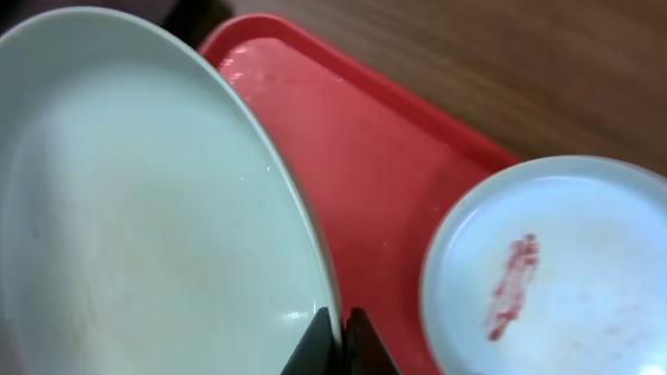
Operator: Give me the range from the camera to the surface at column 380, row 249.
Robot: 283 millimetres.
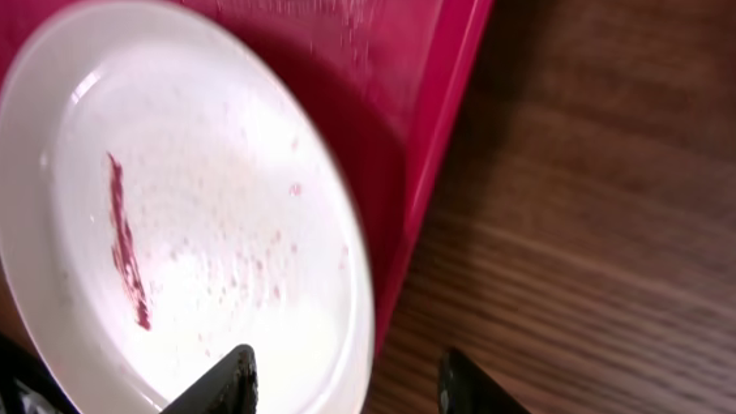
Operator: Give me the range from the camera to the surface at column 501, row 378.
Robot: 141 millimetres.
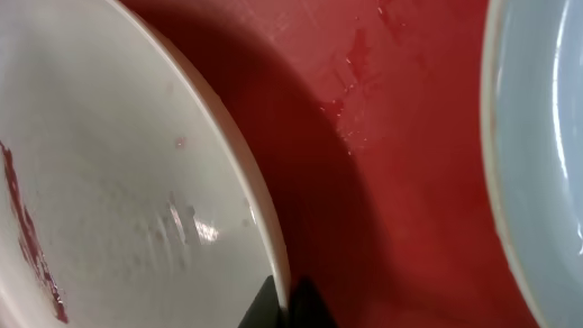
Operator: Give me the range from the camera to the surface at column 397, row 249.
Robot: 95 millimetres.
